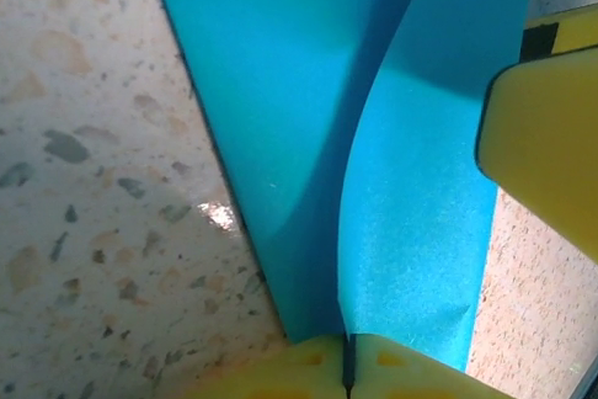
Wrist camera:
**How much reach is still needed along the approach axis to get level with the thin teal-blue paper sheet at 347,22?**
~0.014 meters

**Gripper-to-thin teal-blue paper sheet at 347,22 alignment offset, please.**
0.001 meters left / 0.061 meters up

